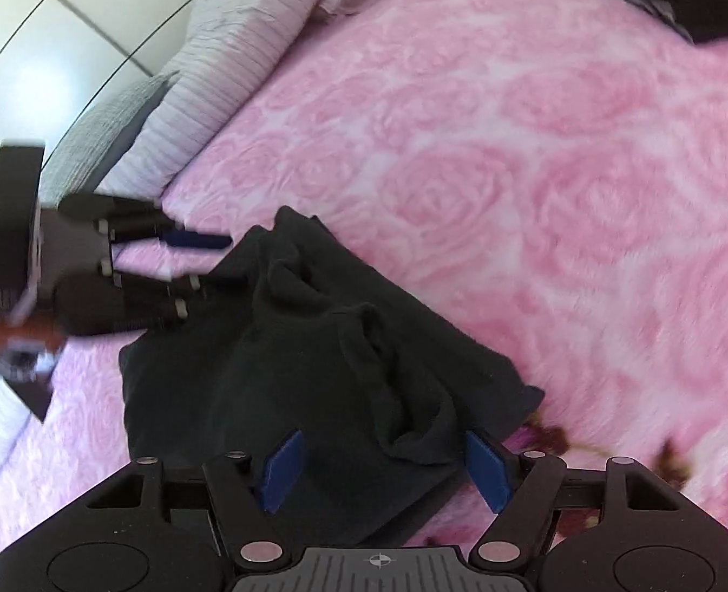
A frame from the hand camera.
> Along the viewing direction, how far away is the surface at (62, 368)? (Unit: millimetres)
607 millimetres.
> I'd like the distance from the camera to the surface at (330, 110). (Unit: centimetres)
47.0 centimetres.
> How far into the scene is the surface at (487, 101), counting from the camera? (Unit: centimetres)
29.8 centimetres.
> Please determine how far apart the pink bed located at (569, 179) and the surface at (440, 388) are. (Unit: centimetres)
15.8 centimetres.
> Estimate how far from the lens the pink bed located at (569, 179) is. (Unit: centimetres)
21.7 centimetres.
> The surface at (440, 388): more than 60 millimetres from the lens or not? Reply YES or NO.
YES.
